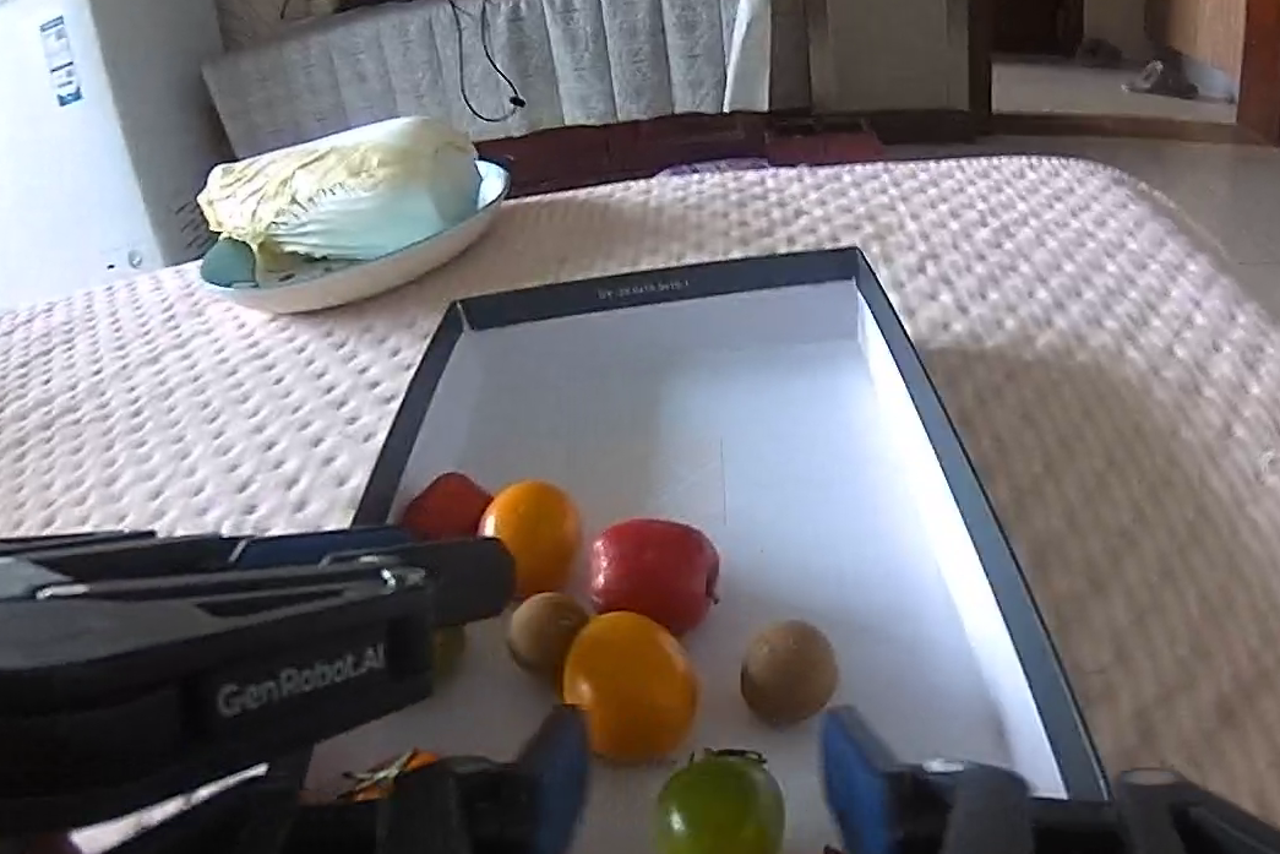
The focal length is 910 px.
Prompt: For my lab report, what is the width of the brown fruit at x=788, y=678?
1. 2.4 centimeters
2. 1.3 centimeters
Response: 1.

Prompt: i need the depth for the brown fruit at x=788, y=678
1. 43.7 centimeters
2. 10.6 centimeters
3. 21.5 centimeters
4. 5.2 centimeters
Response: 3.

